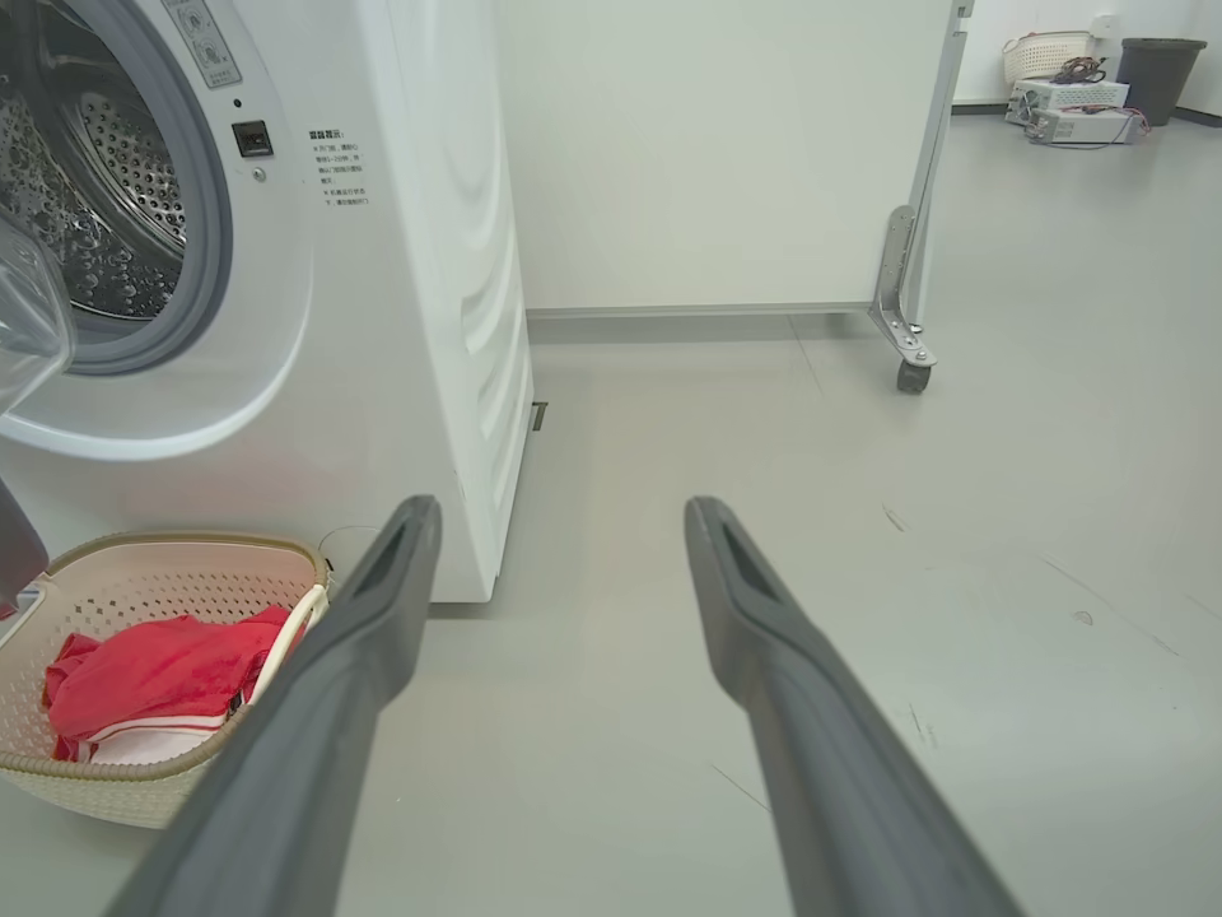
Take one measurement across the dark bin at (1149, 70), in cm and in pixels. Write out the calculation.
Physical size ≈ 26.4 cm
Opposite edges: (1120, 56), (1184, 87)
Size in the image = sqrt((1184 - 1120)^2 + (87 - 56)^2) = 71 px
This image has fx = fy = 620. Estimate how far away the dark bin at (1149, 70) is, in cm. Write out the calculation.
Depth = focal length * physical size / size in the image = 620 * 26.4 / 71 = 230.5 cm
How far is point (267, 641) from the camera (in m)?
0.540
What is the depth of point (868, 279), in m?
0.992
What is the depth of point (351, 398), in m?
0.512
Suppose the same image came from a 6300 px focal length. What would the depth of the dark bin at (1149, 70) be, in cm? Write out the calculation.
Depth = focal length * physical size / size in the image = 6300 * 26.4 / 71 = 2342.5 cm
